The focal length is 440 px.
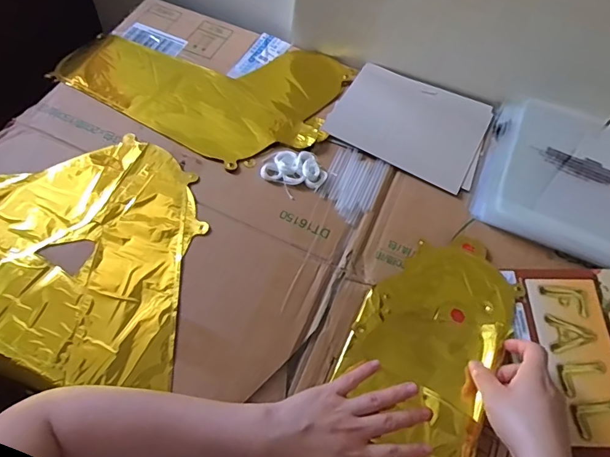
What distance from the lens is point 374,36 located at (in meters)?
0.67

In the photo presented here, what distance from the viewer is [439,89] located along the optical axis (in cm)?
69.0

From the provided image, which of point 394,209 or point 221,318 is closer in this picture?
point 221,318

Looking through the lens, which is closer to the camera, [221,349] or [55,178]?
[221,349]

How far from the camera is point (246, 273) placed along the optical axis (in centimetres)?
50.2

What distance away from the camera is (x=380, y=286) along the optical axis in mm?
508

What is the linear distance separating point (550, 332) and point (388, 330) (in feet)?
0.57

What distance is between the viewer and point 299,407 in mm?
417

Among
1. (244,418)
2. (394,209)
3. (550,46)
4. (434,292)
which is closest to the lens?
(244,418)

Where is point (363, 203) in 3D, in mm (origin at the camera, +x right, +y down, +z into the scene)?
(71, -32, 563)

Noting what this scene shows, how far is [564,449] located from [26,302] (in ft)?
1.75

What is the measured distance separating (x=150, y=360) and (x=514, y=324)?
392mm

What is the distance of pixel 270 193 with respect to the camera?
1.829 ft

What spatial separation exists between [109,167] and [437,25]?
19.39 inches

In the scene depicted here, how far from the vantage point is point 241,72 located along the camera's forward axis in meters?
0.67

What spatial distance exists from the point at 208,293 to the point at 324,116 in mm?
299

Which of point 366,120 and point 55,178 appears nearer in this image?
point 55,178

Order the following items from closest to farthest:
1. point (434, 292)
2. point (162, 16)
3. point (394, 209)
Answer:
point (434, 292), point (394, 209), point (162, 16)

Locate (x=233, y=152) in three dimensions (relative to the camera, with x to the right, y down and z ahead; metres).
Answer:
(-0.096, -0.100, 0.579)

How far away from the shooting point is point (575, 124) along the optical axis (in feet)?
2.10

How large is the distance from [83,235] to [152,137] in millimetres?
163

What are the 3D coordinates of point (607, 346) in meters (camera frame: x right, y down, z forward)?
(0.314, 0.124, 0.499)

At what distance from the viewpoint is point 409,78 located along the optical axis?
69.4 cm
